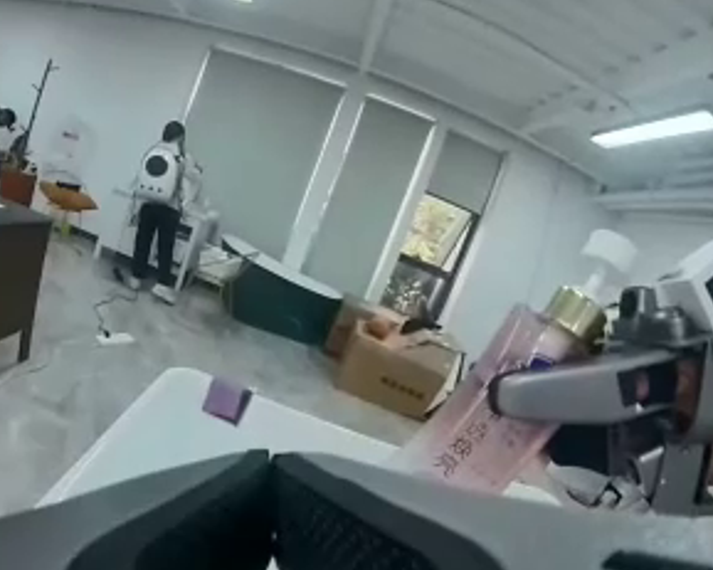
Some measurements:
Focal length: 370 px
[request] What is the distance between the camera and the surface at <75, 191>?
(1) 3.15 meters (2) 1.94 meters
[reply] (1) 3.15 meters
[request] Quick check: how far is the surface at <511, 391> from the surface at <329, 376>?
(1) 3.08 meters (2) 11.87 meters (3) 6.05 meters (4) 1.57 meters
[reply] (1) 3.08 meters
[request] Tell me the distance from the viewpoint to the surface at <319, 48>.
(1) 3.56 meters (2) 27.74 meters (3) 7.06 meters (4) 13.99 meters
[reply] (1) 3.56 meters
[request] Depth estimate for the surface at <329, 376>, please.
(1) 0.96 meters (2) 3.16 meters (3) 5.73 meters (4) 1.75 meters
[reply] (2) 3.16 meters
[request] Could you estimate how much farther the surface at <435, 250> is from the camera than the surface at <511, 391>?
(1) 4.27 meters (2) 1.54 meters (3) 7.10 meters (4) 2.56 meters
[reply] (1) 4.27 meters
